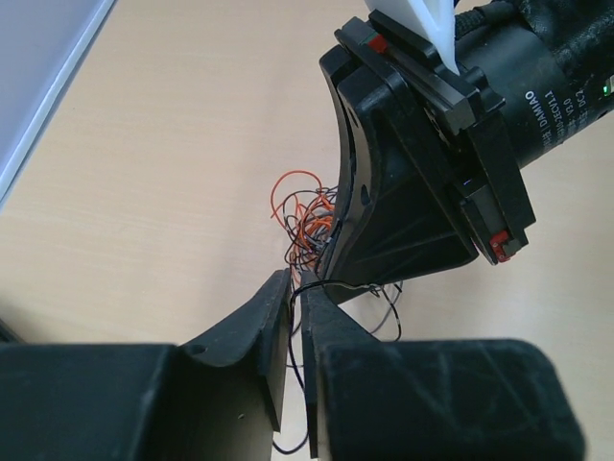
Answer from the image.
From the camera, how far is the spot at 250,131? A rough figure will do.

Roughly 43 cm.

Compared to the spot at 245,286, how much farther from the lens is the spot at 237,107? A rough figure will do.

The spot at 237,107 is 8 cm farther back.

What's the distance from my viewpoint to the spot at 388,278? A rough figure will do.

Estimated at 19 cm.

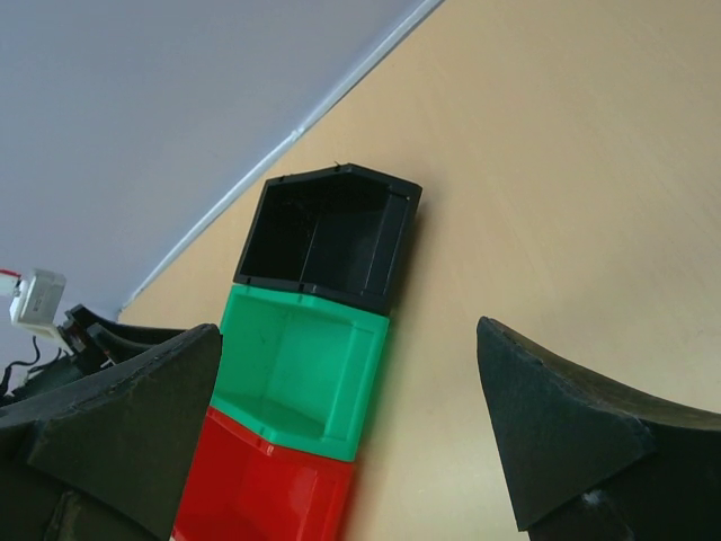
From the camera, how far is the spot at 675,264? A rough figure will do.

Roughly 26 cm.

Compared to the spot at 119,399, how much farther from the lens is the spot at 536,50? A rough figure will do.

The spot at 536,50 is 30 cm farther back.

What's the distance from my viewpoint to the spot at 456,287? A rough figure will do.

Estimated at 36 cm.

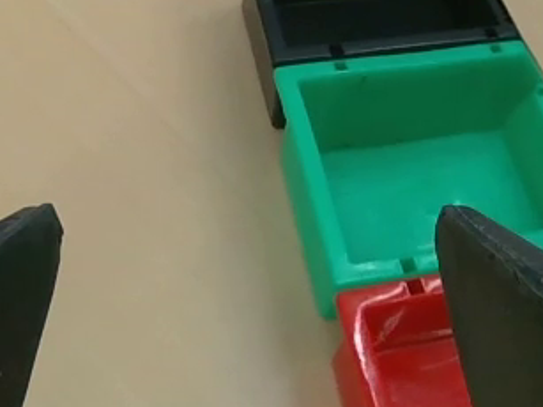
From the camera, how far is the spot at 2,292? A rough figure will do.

Roughly 12 cm.

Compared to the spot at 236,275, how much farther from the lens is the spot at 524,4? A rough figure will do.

The spot at 524,4 is 12 cm farther back.

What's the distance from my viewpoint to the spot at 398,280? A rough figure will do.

Estimated at 31 cm.

